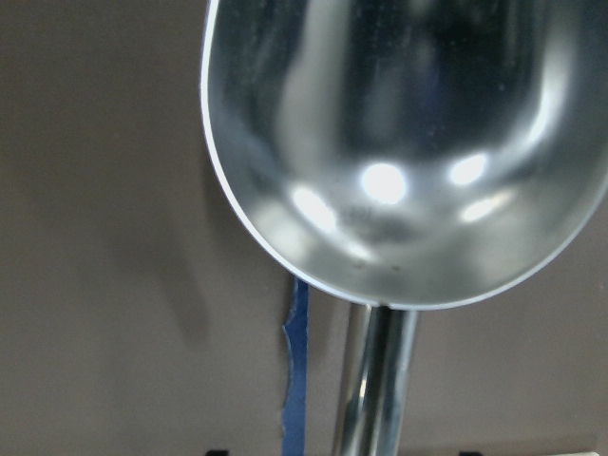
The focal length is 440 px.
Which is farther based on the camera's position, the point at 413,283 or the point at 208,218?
the point at 208,218

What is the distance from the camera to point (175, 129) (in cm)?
13.6

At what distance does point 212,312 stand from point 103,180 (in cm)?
6.0

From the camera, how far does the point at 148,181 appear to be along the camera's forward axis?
0.465 feet

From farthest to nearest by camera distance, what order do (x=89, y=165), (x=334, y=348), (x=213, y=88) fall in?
(x=334, y=348)
(x=89, y=165)
(x=213, y=88)

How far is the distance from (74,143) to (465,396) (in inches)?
7.18

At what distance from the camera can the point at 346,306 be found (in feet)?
0.550

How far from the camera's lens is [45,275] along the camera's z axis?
15.2 cm

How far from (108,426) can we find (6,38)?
148mm

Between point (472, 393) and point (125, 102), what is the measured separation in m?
0.179

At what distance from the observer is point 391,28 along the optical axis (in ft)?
0.396

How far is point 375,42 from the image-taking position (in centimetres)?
12.1

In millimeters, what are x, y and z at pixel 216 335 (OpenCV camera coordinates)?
(-34, 42, 168)

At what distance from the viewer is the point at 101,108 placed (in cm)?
13.1

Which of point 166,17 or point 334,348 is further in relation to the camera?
point 334,348

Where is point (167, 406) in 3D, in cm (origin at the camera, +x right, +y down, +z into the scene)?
(-5.6, 7.4, 18.0)

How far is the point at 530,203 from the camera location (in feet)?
0.400

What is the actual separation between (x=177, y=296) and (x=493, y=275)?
107mm

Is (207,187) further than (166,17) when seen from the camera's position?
Yes

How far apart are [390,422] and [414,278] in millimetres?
56

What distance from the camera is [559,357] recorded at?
0.188 meters

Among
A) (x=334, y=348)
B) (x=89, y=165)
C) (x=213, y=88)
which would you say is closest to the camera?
(x=213, y=88)

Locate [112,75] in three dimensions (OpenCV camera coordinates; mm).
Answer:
(-56, -44, 128)
